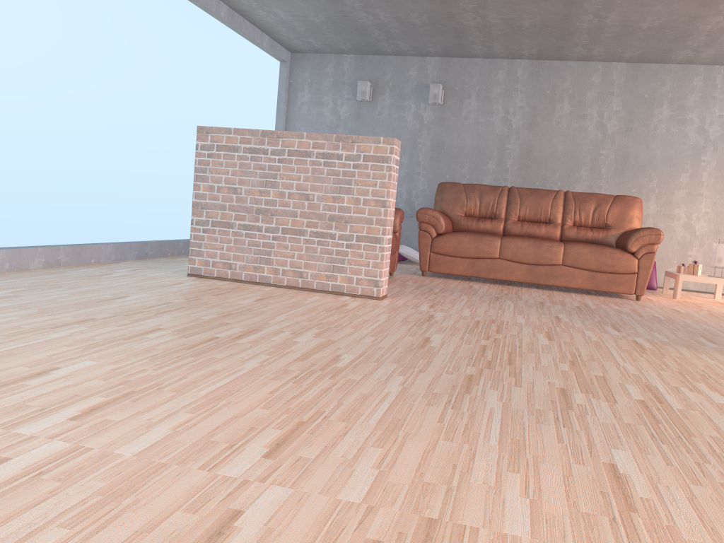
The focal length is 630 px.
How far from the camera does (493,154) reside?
7425mm

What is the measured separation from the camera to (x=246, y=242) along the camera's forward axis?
4.33 meters

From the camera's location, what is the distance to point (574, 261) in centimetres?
562

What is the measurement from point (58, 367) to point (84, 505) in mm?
964

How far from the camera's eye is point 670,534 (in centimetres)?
124

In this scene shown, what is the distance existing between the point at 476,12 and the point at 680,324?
3.31 m

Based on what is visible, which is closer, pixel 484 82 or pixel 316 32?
pixel 316 32

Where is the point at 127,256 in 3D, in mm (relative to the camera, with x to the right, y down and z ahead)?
(-1909, -124, 5106)

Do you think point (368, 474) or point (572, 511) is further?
point (368, 474)

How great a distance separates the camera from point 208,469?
1341mm

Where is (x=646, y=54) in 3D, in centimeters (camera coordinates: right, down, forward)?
(300, -229, 662)

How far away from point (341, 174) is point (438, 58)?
13.2 feet

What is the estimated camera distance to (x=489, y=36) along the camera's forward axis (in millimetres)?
6467

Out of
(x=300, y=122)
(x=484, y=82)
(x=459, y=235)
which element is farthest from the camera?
(x=300, y=122)

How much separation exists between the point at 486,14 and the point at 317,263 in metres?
3.15

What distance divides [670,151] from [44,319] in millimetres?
6601

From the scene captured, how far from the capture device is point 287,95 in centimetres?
800

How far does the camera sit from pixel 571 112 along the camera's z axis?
23.5ft

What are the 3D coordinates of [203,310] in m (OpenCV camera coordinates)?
(-0.81, 0.20, 3.18)

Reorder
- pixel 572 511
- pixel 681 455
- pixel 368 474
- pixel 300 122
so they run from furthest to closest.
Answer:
pixel 300 122 > pixel 681 455 > pixel 368 474 > pixel 572 511

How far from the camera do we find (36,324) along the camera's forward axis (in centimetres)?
255

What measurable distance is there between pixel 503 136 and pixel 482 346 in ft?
16.3

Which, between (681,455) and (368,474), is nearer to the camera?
(368,474)
